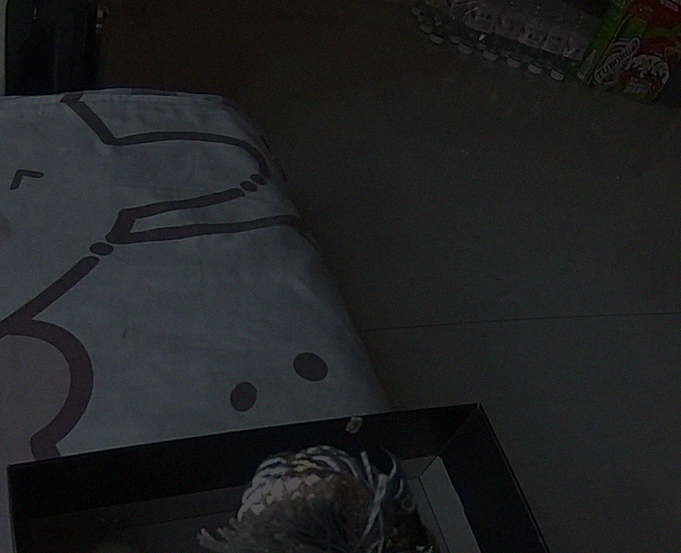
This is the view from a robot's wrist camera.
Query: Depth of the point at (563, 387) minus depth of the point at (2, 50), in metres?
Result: 0.210m
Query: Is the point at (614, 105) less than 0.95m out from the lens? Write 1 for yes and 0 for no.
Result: 0
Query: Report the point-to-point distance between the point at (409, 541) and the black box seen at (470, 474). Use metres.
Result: 0.152m
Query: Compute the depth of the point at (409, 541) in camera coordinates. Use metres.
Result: 0.126m
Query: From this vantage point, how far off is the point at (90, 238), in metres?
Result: 0.368m
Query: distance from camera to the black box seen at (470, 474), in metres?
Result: 0.268m
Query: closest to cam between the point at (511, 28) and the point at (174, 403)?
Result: the point at (174, 403)
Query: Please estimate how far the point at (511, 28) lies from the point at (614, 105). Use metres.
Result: 0.354m
